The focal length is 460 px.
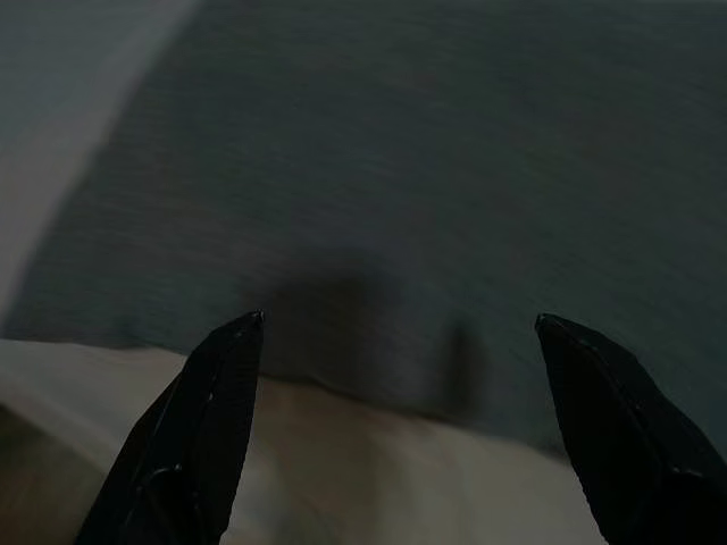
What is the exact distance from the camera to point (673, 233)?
0.16m

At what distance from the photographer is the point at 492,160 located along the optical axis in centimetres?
18.2

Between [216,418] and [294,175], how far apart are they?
0.408 ft

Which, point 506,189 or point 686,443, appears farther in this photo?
point 506,189

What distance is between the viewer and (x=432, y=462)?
215mm

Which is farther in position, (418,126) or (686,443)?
(418,126)

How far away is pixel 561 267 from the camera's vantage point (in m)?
0.17

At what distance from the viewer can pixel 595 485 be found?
0.09 m

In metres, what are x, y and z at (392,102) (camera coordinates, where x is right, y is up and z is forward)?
(0.012, 0.070, 0.195)

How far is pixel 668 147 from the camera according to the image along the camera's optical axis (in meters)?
0.17

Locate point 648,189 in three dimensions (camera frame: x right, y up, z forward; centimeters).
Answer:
(10.5, 2.9, 17.0)

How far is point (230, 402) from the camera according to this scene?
8.6 cm

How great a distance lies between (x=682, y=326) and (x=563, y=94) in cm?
9.9

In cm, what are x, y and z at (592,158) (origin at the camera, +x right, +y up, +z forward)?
(8.7, 4.2, 17.6)

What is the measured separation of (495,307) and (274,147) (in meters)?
0.11

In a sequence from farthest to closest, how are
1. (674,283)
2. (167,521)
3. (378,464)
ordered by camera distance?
(378,464) → (674,283) → (167,521)

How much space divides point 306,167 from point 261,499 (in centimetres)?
15.5

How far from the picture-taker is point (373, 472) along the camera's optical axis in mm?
218

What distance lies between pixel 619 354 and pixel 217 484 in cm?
7.6

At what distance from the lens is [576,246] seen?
0.547 feet

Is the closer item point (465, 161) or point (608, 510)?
point (608, 510)

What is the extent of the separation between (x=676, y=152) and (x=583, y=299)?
70 millimetres

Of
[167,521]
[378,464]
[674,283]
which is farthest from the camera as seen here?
[378,464]
